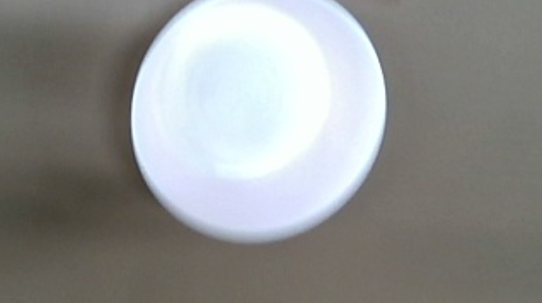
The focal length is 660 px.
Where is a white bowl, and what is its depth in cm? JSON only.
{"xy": [259, 99], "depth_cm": 33.6}
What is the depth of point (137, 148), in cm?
31.6
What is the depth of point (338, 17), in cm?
32.1
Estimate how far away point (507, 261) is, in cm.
38.3
